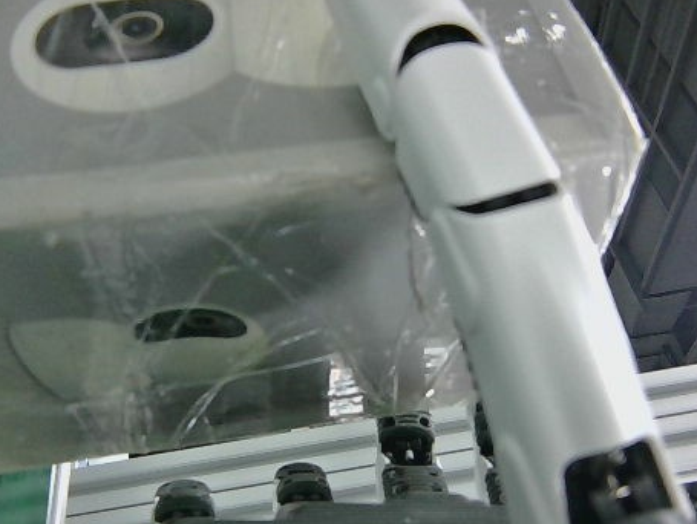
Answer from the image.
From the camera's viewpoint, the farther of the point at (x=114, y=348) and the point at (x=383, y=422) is the point at (x=383, y=422).
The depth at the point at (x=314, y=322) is 0.126 metres.
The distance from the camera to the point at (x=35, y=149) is 0.109 metres.
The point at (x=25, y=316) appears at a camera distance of 0.114 metres.
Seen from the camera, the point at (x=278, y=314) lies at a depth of 0.123 metres.
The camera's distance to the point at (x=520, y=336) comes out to 0.071 metres.
